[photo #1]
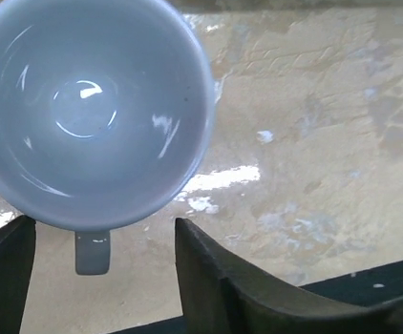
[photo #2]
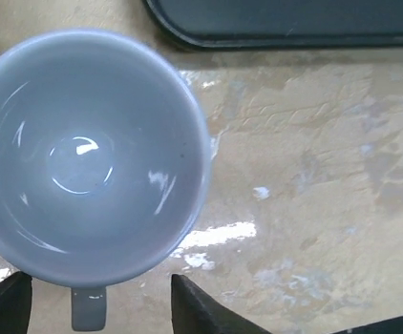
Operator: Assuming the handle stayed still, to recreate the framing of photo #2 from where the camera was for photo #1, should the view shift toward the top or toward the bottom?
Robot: toward the top
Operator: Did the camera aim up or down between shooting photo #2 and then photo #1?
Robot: down
